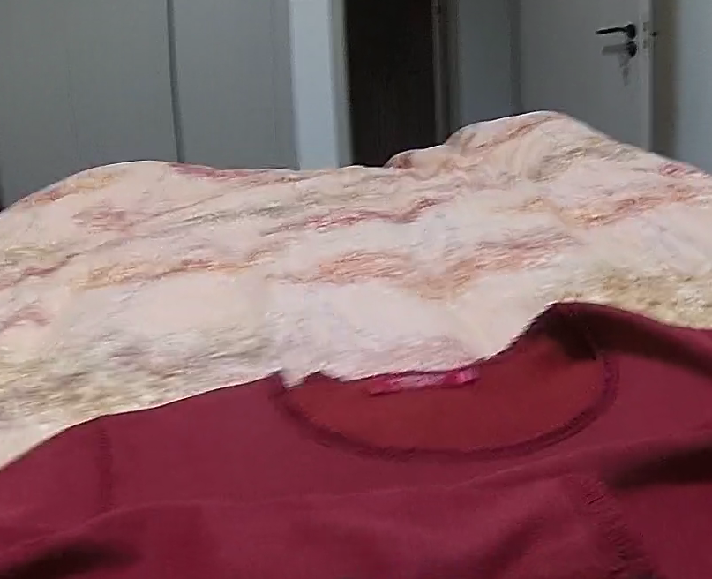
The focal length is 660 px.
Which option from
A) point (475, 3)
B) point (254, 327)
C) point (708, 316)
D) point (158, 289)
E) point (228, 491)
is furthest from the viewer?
point (475, 3)

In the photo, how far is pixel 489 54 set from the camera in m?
3.930

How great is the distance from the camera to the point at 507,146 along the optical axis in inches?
51.01

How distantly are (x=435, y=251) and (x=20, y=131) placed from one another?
99.06 inches

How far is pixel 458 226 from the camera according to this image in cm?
72.3

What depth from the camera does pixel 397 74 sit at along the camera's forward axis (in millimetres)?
4239

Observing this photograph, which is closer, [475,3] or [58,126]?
[58,126]

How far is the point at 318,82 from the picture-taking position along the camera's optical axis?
2.699 m

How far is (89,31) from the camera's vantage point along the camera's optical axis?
8.059 feet

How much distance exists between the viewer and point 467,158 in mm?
1365

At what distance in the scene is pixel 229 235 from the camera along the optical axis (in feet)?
2.879

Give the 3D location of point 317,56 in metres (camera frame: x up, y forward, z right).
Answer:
(0.993, 2.665, -0.198)

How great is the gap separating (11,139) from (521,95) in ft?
7.346

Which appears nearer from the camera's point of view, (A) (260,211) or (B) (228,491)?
(B) (228,491)

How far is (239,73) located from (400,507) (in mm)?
2660

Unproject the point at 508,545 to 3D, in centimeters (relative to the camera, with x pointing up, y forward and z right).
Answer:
(-6.8, 16.1, 4.0)

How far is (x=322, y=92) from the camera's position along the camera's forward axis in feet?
8.906

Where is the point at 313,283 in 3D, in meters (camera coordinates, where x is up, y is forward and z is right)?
(0.006, 0.565, -0.036)

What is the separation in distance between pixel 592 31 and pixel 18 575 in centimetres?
251.6

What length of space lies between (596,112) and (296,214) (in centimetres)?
174.7

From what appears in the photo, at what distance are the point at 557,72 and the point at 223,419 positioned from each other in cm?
256.4

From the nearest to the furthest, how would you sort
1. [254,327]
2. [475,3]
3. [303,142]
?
[254,327]
[303,142]
[475,3]
